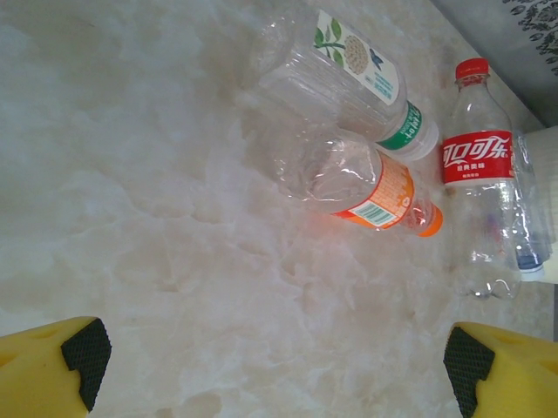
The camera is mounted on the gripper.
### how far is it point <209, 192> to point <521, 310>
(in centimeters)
about 48.1 cm

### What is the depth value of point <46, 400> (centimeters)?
about 6.9 cm

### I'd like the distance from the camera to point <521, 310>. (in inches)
about 18.4 in

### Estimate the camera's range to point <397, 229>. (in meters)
about 0.318 m

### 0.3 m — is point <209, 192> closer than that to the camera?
yes

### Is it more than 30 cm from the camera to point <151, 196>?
no

